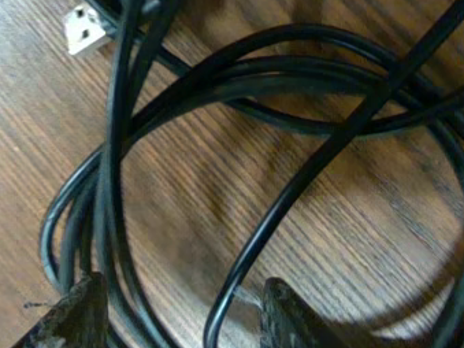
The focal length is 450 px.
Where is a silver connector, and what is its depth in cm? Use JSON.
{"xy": [86, 34], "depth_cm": 12.1}
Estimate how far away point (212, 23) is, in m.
0.11
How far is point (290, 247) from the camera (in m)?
0.12
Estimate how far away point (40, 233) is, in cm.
13.4
